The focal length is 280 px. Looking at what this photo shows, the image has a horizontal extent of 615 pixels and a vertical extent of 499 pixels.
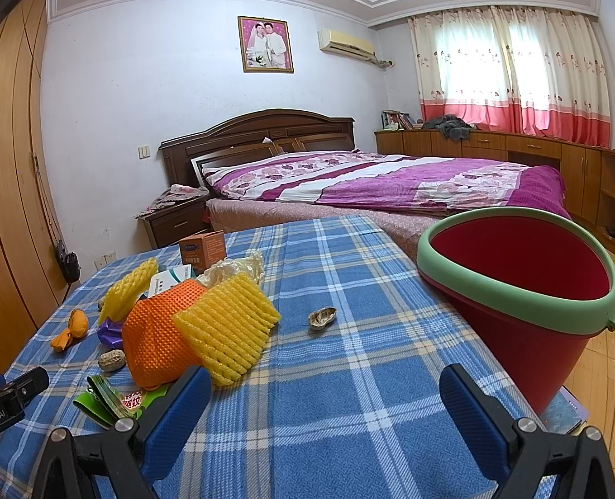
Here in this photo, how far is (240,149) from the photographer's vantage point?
2.15 metres

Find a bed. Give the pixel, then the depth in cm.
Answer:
[391, 181], 91.3 cm

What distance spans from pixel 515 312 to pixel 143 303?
0.27 meters

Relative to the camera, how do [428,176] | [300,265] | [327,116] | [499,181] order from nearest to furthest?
[300,265] < [499,181] < [428,176] < [327,116]

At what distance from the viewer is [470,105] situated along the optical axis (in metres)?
2.58

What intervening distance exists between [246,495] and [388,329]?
14.9cm

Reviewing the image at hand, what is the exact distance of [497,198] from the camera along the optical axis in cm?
59.0

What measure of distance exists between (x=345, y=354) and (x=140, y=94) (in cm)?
230.5

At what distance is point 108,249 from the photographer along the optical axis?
1642 millimetres

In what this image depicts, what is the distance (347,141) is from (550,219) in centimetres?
291.0

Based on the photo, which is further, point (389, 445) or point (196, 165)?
point (196, 165)

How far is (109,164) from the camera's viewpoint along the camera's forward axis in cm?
155.6

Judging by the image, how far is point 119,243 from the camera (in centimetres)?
169.4

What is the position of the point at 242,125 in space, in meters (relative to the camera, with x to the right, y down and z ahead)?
(-0.555, -1.070, 2.166)

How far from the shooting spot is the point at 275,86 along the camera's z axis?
7.638 ft

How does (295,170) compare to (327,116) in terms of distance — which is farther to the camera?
(327,116)

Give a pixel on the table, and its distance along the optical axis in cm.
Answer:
(323, 448), 11.2 cm

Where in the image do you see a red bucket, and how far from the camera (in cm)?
(522, 308), 14.8 cm

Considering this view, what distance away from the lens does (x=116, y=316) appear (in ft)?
0.72

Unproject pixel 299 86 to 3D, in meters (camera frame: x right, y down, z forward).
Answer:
(-0.106, -1.683, 2.491)
